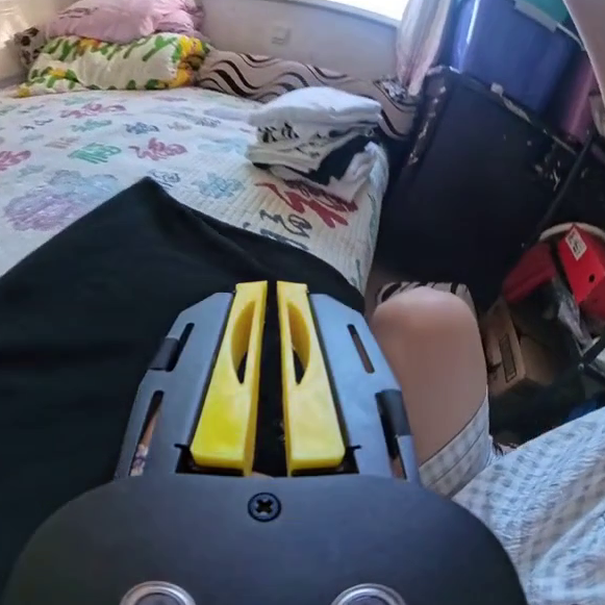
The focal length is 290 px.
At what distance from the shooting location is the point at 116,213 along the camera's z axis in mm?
376

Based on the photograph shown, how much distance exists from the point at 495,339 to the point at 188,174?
123.2 centimetres

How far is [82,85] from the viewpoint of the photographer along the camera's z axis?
92.0cm

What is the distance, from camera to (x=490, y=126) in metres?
0.825

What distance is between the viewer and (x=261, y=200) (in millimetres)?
534

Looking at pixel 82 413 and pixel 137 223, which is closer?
pixel 82 413

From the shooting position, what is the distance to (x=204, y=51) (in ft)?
3.904

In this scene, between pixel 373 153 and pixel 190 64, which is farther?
pixel 190 64

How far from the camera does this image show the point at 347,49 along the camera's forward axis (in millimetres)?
1266

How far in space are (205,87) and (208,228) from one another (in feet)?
4.489

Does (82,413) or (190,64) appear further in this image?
(190,64)

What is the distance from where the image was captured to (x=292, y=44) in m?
1.296

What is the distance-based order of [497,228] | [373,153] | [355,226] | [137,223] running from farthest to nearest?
[497,228] > [373,153] > [355,226] > [137,223]

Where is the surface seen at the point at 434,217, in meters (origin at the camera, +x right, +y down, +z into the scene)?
(0.560, -0.344, 1.130)

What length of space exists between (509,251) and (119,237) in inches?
53.98

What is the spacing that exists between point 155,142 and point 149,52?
0.925 metres

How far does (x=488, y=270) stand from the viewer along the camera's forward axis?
1168 millimetres

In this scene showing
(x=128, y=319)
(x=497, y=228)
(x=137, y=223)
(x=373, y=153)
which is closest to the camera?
(x=128, y=319)

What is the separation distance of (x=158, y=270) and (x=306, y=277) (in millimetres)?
200

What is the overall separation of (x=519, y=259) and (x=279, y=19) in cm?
181.5

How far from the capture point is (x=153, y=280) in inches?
12.83

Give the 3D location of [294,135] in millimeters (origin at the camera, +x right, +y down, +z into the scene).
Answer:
(-12, -353, 561)

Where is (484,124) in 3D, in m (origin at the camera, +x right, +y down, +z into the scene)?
(0.684, -0.621, 0.829)
